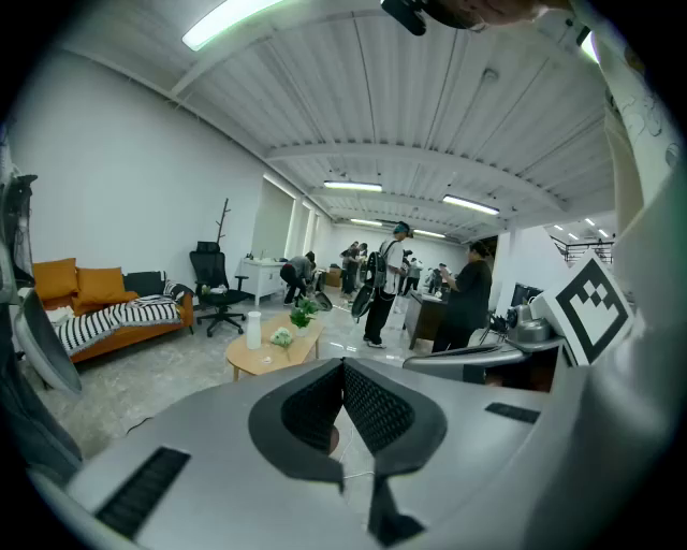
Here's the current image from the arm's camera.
range the spot at pixel (x=282, y=301) to the black office chair at (x=214, y=284) - 1.55m
the spot at pixel (x=349, y=308) distance to camera - 3.60m
farther from lens, the spot at pixel (x=257, y=237) or the black office chair at (x=214, y=284) - the spot at pixel (x=257, y=237)
the spot at pixel (x=432, y=281) depth (from camera) - 5.44m
depth at the spot at pixel (x=220, y=380) - 1.02m
the spot at pixel (x=417, y=314) distance from lens - 2.17m
